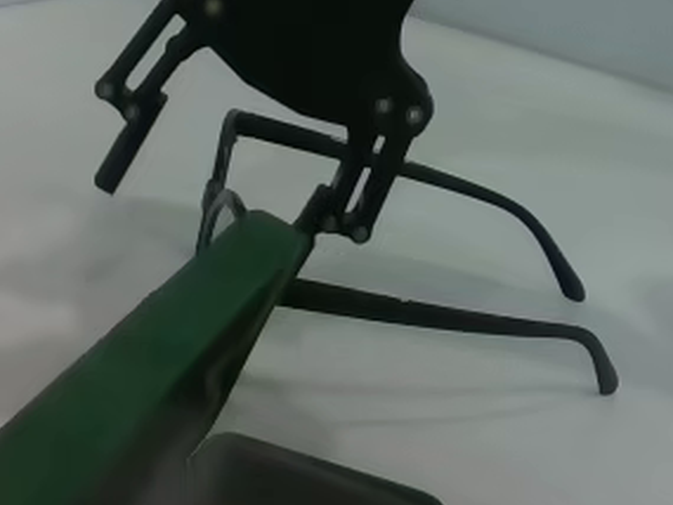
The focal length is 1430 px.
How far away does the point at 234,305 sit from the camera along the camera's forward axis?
0.309m

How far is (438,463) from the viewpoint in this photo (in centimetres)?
41.6

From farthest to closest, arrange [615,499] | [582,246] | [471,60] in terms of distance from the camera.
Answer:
1. [471,60]
2. [582,246]
3. [615,499]

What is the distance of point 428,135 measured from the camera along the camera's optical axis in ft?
2.310

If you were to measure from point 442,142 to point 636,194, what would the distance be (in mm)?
96

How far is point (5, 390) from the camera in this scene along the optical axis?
1.344 ft

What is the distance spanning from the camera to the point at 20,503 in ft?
0.750

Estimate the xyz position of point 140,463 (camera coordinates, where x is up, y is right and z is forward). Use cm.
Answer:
(-4.1, -3.8, 28.9)

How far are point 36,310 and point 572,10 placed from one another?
1.745 ft

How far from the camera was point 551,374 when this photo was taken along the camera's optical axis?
48.4cm

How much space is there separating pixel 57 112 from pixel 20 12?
0.502ft

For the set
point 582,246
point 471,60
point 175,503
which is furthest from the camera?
point 471,60

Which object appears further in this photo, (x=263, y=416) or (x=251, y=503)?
(x=263, y=416)

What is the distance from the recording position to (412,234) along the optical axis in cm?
57.6

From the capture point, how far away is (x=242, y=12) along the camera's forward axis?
0.416 metres

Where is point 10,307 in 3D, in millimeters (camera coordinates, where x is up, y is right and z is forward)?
(-17, -101, 454)

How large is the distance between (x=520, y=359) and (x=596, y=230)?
0.495 feet

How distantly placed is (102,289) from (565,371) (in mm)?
157

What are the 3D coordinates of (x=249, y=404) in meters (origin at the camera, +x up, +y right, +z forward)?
(-0.045, -0.026, 0.428)

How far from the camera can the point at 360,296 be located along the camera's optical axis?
19.84 inches

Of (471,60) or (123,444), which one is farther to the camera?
(471,60)

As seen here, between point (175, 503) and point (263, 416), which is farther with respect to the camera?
point (263, 416)

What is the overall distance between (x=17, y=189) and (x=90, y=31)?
0.759ft
